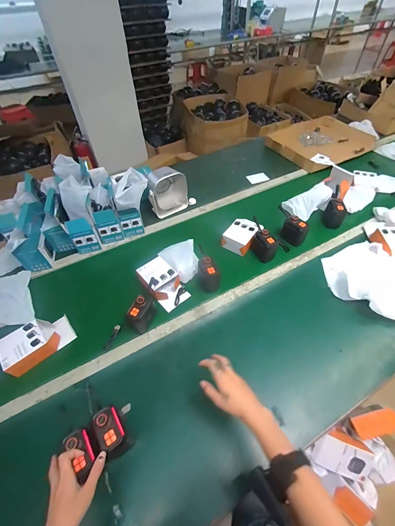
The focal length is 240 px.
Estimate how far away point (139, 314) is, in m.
0.69
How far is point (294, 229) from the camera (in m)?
0.89
